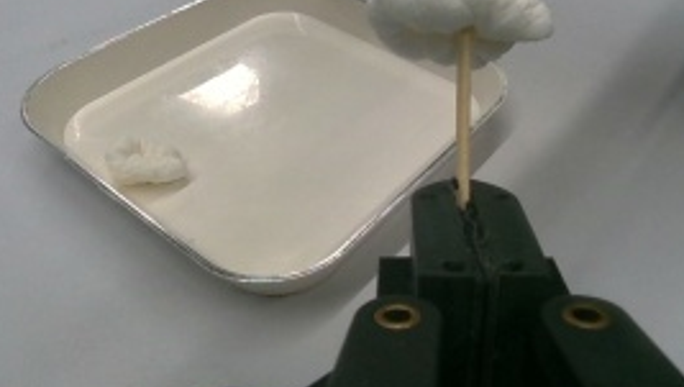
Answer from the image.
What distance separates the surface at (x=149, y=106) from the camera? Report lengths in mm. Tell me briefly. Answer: The camera sees the surface at (x=149, y=106) at a depth of 245 millimeters.
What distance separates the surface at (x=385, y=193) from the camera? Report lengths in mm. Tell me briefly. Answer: The camera sees the surface at (x=385, y=193) at a depth of 208 millimeters.
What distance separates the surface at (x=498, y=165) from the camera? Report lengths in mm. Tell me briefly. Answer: The camera sees the surface at (x=498, y=165) at a depth of 219 millimeters.
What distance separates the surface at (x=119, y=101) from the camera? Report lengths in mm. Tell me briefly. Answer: The camera sees the surface at (x=119, y=101) at a depth of 248 millimeters.
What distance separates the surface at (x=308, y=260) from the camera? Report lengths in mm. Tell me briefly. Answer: The camera sees the surface at (x=308, y=260) at a depth of 189 millimeters.
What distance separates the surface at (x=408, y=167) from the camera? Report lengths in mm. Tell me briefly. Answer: The camera sees the surface at (x=408, y=167) at a depth of 217 millimeters.
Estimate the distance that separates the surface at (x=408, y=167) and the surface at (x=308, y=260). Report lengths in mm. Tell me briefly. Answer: distance from the surface at (x=408, y=167) to the surface at (x=308, y=260) is roughly 57 millimeters
